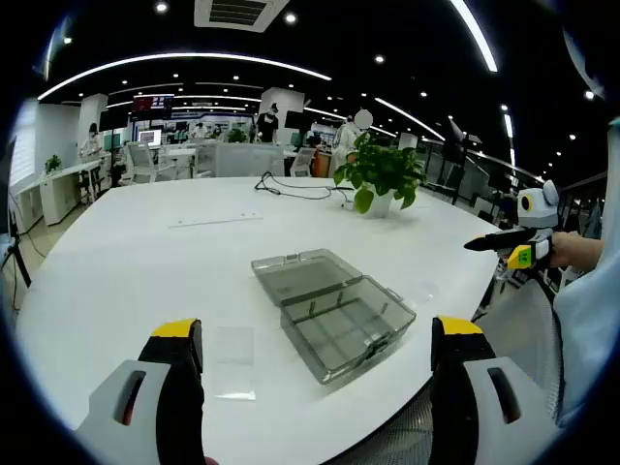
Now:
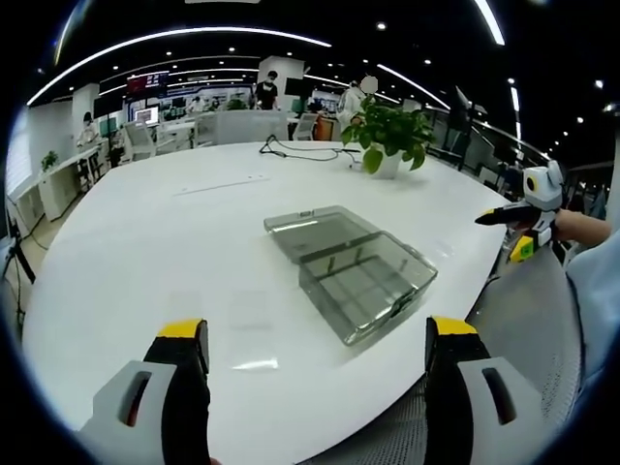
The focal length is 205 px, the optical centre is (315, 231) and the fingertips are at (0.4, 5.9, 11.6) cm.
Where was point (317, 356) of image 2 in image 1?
[293, 392]
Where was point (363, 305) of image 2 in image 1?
[341, 347]
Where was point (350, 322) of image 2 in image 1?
[323, 365]
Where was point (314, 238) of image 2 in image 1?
[298, 282]
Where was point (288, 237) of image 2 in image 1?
[273, 280]
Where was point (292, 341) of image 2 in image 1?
[270, 377]
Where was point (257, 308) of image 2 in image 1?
[240, 345]
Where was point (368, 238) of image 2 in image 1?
[351, 282]
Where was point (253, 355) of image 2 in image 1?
[235, 387]
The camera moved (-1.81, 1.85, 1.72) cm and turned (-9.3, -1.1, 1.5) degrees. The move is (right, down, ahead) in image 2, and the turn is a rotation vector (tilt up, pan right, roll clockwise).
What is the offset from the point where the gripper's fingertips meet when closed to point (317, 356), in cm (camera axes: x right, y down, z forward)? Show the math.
Match in image 1: (293, 392)
Lens distortion: too large to triangulate
Depth ≈ 18.4 cm
Right of the camera ≈ 0.2 cm
Down from the camera ≈ 12.9 cm
Offset = (right, down, depth) - fingertips = (0.2, 12.9, 18.4) - (0.4, 5.9, 11.6) = (-0.2, 7.0, 6.8) cm
Between the fingers? no
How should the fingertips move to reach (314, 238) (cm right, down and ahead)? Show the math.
Match in image 1: (298, 282)
Lens distortion: small
Corrected for the turn = (298, 282) rotated by (9.3, 1.1, -1.5) degrees = (303, 248)
Shift in x = 303 - 314 = -11 px
Pixels from centre = 303 - 315 = -12 px
Depth = (focal length · move right - pixels from centre · move ahead) / shift = (205 · (-1.81) - (-12) · 1.72) / (-11) = (-371.05 - (-20.64)) / (-11) = -350.41 / (-11) = 31.9 cm
Right of the camera = (x - centre x) · depth / focal length = (314 - 315) · 31.9 / 205 = -0.2 cm
Down from the camera = (y - centre y) · depth / focal length = (238 - 231) · 31.9 / 205 = 1.1 cm
Offset = (right, down, depth) - fingertips = (-0.2, 1.1, 31.9) - (0.4, 5.9, 11.6) = (-0.6, -4.8, 20.3) cm
Between the fingers? no
